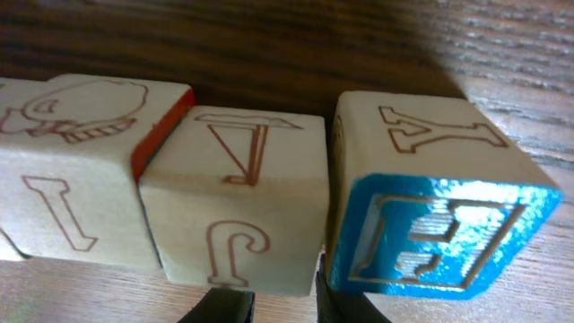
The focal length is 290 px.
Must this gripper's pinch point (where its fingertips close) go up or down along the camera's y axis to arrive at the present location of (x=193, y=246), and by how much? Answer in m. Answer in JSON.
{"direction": "up", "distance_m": 0.020}

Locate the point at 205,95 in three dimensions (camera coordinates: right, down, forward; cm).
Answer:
(-1.9, -1.5, 6.8)

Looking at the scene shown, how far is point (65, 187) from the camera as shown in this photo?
46 mm

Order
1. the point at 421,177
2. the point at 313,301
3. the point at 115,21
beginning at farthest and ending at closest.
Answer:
the point at 313,301, the point at 115,21, the point at 421,177

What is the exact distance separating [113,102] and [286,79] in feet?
0.12

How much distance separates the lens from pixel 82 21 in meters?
0.06

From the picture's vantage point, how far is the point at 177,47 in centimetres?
6.2

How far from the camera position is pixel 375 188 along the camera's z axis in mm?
41

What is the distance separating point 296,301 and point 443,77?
97 mm

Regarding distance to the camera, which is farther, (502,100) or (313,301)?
(313,301)

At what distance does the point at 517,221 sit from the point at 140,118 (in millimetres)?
63

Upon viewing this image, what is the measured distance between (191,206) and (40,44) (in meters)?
0.06

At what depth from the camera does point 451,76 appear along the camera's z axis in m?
0.06

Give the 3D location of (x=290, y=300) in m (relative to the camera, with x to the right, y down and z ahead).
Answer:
(0.002, 0.056, 0.116)

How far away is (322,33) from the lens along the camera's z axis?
2.32 inches

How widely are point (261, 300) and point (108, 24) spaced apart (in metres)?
0.11

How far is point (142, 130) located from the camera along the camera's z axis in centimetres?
4.8

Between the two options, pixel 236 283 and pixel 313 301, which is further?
pixel 313 301

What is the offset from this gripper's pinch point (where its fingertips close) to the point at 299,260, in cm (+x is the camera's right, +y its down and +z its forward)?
(0.3, -1.7, -4.3)

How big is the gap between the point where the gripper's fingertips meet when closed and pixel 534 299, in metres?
0.09

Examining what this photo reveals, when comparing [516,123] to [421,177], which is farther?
[516,123]

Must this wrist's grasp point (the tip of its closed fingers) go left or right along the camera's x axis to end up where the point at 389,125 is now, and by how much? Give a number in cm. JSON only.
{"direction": "right", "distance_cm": 1.9}

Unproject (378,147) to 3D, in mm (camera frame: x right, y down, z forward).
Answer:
(15, -2, 45)

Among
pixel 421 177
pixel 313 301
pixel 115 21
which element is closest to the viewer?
pixel 421 177

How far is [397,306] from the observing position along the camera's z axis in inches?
4.48

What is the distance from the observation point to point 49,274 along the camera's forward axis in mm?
119
